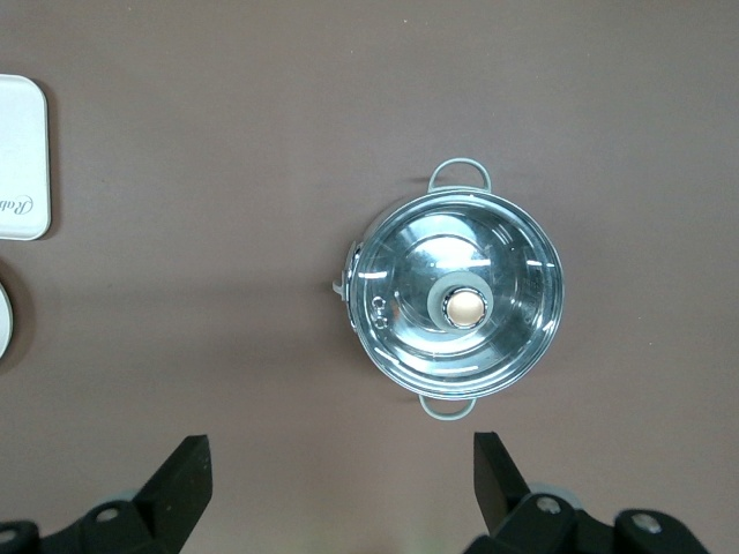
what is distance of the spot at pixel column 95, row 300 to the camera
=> 25.4 inches
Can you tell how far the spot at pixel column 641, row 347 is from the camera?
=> 25.5 inches
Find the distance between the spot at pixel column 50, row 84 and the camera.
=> 23.9 inches
